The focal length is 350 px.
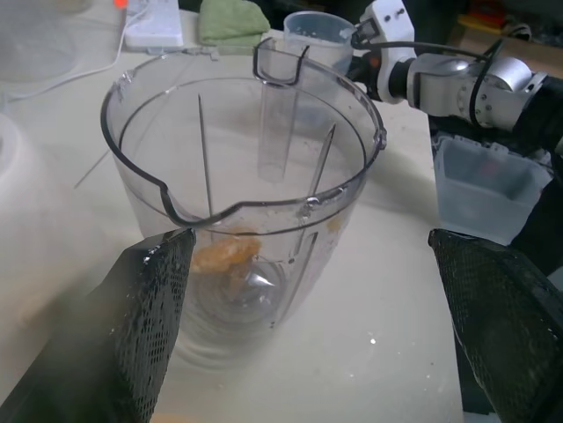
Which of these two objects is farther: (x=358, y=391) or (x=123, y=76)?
(x=358, y=391)

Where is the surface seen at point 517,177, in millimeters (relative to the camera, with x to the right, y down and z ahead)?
(732, -110, 1048)

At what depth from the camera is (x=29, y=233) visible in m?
0.183

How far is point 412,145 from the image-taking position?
0.465 meters

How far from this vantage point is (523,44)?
1043 millimetres

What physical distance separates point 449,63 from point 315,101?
0.230 metres

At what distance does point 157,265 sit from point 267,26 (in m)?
0.666

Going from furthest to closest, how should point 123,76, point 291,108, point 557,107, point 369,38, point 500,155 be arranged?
point 500,155 > point 369,38 > point 557,107 > point 291,108 > point 123,76

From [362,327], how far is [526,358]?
0.764ft

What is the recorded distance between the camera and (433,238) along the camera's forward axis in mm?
102

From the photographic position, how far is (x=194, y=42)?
0.592 m

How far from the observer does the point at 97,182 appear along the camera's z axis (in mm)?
356

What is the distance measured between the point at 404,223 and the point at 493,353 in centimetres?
31.0

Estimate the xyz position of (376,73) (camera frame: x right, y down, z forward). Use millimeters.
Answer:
(114, -162, 400)

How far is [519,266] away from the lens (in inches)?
2.71

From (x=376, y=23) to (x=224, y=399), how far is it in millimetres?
391

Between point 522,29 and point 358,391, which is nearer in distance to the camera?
point 358,391

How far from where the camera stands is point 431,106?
0.373 meters

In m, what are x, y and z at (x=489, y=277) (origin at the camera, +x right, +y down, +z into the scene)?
(0.045, 0.014, 0.073)

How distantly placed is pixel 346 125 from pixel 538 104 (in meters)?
0.228

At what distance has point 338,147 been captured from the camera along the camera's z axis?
0.196m

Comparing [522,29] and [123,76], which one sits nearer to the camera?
[123,76]

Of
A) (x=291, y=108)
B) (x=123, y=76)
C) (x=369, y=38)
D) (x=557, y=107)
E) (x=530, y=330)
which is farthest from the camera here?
(x=369, y=38)
